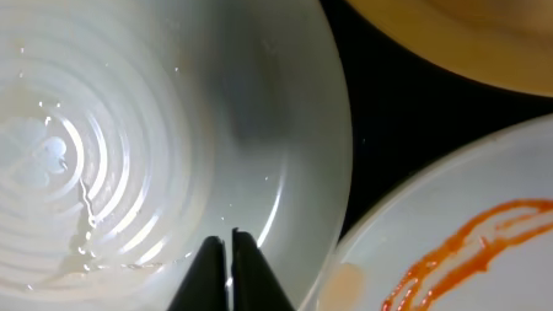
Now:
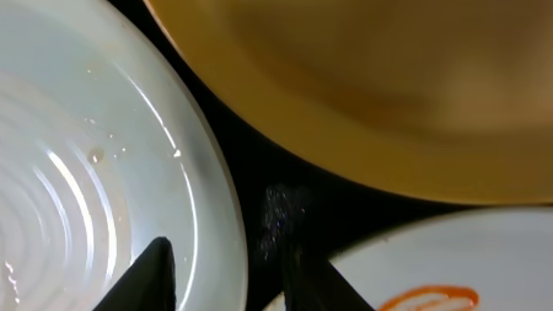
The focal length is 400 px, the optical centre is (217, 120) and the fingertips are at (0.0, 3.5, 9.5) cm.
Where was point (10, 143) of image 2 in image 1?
[92, 52]
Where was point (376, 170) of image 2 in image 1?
[488, 68]
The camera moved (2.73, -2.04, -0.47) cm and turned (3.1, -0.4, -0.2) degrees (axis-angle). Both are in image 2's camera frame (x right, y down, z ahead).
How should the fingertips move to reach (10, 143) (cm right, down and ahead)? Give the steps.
Match in image 1: (92, 52)
Lens distortion: small
Corrected for the turn = (92, 52) rotated by (-3.1, 0.4, 0.2) degrees = (96, 74)
Disparity in x = 96 − 10 = 86 px
Pixels from centre = 96 − 217 = -121 px
Depth = (focal length × move right − pixels from centre × move ahead) / disparity = (400 × 2.73 − (-121) × (-0.47)) / 86 = (1092 − 56.87) / 86 = 1035.13 / 86 = 12.0 cm
Right of the camera = (x − centre x) × depth / focal length = (10 − 217) × 12.0 / 400 = -6.2 cm
Down from the camera = (y − centre y) × depth / focal length = (143 − 120) × 12.0 / 400 = 0.7 cm
From the fingertips = (right, down, depth) − fingertips = (-6.2, 0.7, 12.0) − (0.0, 3.5, 9.5) = (-6.2, -2.8, 2.5) cm
Would the fingertips close on that exact spot? no
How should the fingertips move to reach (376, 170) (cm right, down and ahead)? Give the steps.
Match in image 1: (488, 68)
Lens distortion: small
Corrected for the turn = (488, 68) rotated by (-3.1, 0.4, 0.2) degrees = (491, 91)
Disparity in x = 491 − 376 = 115 px
Pixels from centre = 491 − 217 = 274 px
Depth = (focal length × move right − pixels from centre × move ahead) / disparity = (400 × 2.73 − 274 × (-0.47)) / 115 = (1092 − (-128.78)) / 115 = 1220.78 / 115 = 10.6 cm
Right of the camera = (x − centre x) × depth / focal length = (376 − 217) × 10.6 / 400 = 4.2 cm
Down from the camera = (y − centre y) × depth / focal length = (170 − 120) × 10.6 / 400 = 1.3 cm
From the fingertips = (right, down, depth) − fingertips = (4.2, 1.3, 10.6) − (0.0, 3.5, 9.5) = (4.2, -2.2, 1.1) cm
Would the fingertips close on that exact spot? no
